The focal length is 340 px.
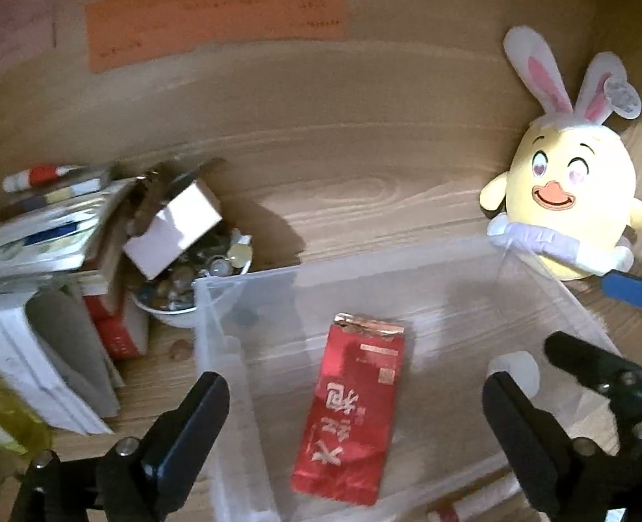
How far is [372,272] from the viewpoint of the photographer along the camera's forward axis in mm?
241

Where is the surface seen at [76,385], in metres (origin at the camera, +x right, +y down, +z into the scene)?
(-0.158, 0.074, 0.164)

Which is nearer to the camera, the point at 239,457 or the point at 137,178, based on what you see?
the point at 239,457

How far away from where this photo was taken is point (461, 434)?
201mm

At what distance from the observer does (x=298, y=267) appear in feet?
0.736

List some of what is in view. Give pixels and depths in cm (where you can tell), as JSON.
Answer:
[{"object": "clear plastic bin", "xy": [247, 442]}, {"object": "wooden table", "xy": [384, 191], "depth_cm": 34.6}, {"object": "red foil packet", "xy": [350, 412], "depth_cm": 20.8}, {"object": "small white block", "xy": [513, 370]}, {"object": "yellow chick plush", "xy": [575, 195], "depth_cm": 25.1}]

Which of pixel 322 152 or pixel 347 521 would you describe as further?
pixel 322 152

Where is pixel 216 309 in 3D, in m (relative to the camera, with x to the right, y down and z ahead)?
(-0.071, 0.032, 0.223)

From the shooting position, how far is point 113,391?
0.226m

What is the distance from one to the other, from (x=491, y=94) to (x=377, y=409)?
1.074 feet

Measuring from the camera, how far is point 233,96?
0.812ft

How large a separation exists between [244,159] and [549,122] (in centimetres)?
30.5

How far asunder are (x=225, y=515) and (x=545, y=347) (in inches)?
6.34

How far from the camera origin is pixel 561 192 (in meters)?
0.261

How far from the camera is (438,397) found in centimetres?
22.6

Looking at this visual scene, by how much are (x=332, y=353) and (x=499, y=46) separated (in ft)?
1.107

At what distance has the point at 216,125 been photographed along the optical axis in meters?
0.259

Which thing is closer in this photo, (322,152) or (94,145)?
(94,145)
